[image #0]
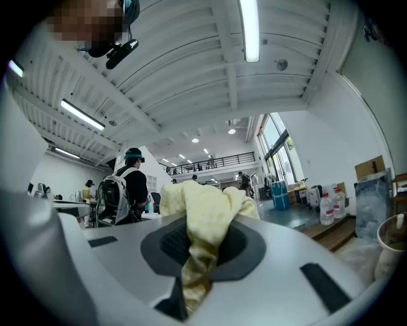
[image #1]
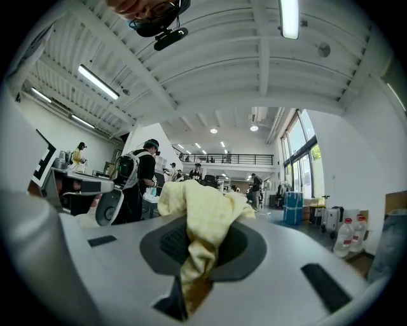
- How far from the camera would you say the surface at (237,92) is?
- Measured from the camera, the surface at (237,92) is 1.57 m away.
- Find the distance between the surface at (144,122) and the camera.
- The surface at (144,122) is at a depth of 2.54 m.
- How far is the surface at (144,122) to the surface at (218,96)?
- As the crow flies, the surface at (144,122) to the surface at (218,96) is 2.30 m.
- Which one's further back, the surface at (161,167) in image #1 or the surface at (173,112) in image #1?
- Between the surface at (161,167) in image #1 and the surface at (173,112) in image #1, the object deeper in the scene is the surface at (161,167) in image #1.
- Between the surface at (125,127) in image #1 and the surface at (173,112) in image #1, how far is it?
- The 3D distance between the surface at (173,112) in image #1 and the surface at (125,127) in image #1 comes to 2.43 m.
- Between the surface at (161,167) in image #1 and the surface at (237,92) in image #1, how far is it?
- Going straight from the surface at (237,92) in image #1 to the surface at (161,167) in image #1 covers 4.34 m.
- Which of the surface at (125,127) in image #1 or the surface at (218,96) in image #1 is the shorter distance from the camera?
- Of the surface at (125,127) in image #1 and the surface at (218,96) in image #1, the shallower in depth is the surface at (218,96) in image #1.
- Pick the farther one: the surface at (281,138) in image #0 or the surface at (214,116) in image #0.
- Of the surface at (281,138) in image #0 and the surface at (214,116) in image #0, the one farther from the camera is the surface at (281,138) in image #0.
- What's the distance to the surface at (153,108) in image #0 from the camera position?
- The estimated depth of the surface at (153,108) in image #0 from the camera is 1.74 m.
